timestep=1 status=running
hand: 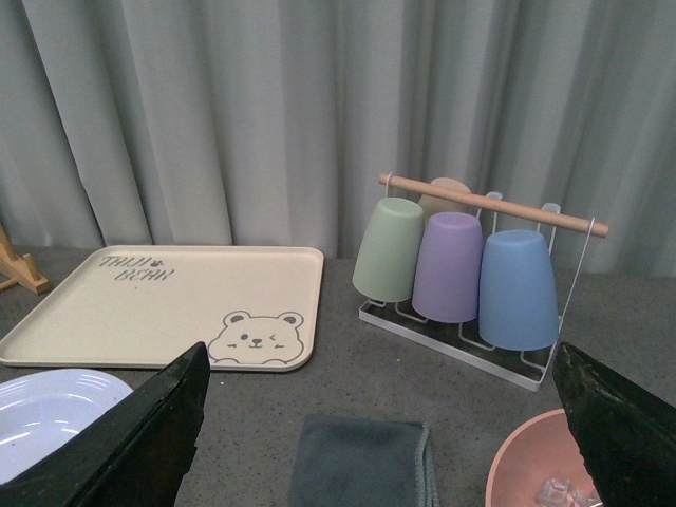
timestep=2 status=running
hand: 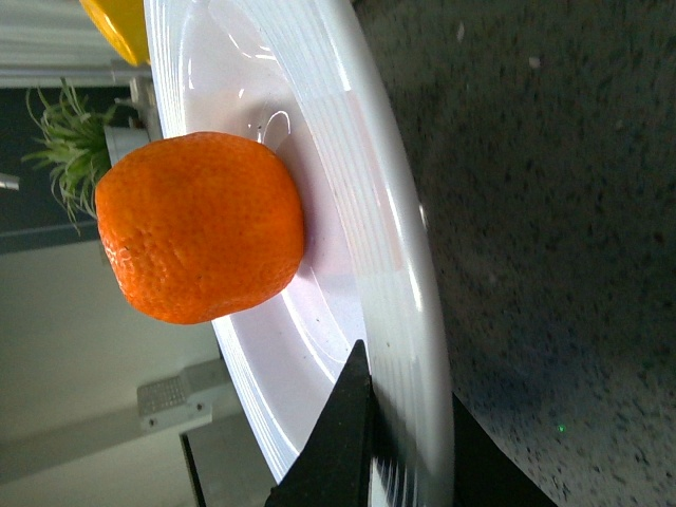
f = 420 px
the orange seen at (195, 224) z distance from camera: 124 millimetres
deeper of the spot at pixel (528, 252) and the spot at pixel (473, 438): the spot at pixel (528, 252)
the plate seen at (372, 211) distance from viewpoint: 62 millimetres
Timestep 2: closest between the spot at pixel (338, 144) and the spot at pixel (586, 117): the spot at pixel (338, 144)
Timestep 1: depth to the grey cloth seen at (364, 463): 364 millimetres
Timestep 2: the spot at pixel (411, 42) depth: 165 millimetres
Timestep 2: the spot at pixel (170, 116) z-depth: 194 millimetres
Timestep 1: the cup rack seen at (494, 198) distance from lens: 452 millimetres
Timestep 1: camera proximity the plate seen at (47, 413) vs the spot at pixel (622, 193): the plate seen at (47, 413)
